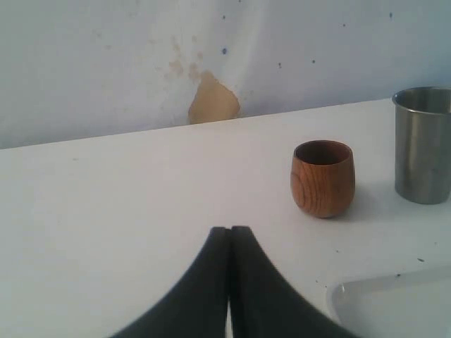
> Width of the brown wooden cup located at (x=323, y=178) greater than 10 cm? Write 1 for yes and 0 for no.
0
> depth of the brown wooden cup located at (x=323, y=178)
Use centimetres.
Looking through the camera, the brown wooden cup located at (x=323, y=178) is about 37.9 cm away.
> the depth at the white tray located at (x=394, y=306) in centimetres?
From the lens, the white tray located at (x=394, y=306) is about 30.0 cm away.
